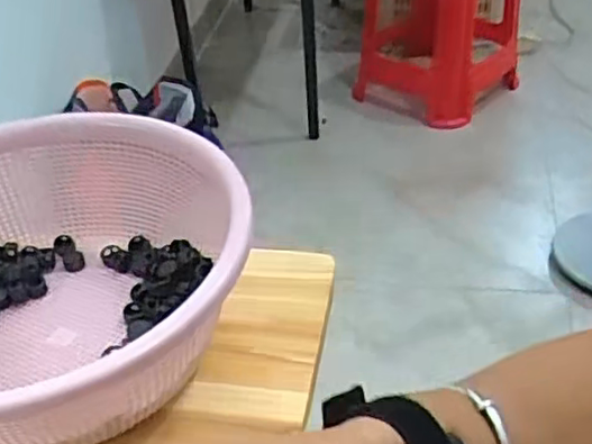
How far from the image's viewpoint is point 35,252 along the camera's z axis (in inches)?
21.74

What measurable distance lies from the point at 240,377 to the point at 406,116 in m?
1.833

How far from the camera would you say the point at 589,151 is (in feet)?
6.456

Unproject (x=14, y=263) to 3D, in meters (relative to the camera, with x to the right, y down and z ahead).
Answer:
(-0.218, 0.032, 0.540)

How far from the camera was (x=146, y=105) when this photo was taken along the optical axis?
197.0cm

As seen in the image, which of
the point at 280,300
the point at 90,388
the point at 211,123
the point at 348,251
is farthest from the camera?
the point at 211,123

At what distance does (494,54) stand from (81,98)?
160.0 cm

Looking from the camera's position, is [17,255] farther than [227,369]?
Yes

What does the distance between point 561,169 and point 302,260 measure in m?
1.571

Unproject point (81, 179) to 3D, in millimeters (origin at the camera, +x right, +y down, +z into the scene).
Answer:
(-165, -32, 549)

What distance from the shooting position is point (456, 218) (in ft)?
6.120

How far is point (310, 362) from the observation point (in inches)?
18.58

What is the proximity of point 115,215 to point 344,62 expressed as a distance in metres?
2.194

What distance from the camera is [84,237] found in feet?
1.867

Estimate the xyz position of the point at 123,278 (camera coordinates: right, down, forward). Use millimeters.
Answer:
(-132, 43, 540)

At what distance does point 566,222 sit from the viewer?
1.801 m

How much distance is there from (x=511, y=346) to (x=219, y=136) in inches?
42.00

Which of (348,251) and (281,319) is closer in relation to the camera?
(281,319)

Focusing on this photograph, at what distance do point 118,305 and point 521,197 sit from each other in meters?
1.629

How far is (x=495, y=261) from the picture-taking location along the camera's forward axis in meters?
1.833

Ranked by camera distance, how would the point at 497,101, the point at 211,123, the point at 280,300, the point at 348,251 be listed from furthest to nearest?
the point at 497,101
the point at 211,123
the point at 348,251
the point at 280,300

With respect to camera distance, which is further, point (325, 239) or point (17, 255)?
point (325, 239)

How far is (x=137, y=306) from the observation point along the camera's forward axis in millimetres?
501
